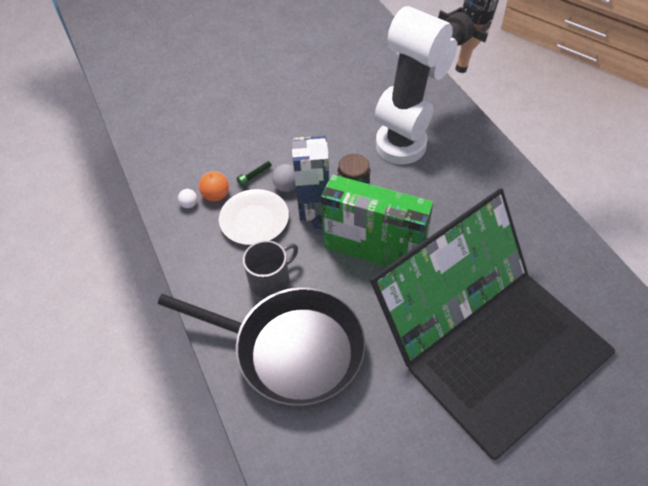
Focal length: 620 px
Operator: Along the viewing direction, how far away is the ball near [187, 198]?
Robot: 1.38 m
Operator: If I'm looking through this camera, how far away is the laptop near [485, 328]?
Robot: 1.20 m
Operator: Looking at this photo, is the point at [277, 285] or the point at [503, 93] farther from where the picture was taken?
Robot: The point at [503, 93]
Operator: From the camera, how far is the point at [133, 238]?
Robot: 2.16 m
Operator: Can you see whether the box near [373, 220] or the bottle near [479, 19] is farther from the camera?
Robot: The bottle
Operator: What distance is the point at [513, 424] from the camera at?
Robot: 1.09 m
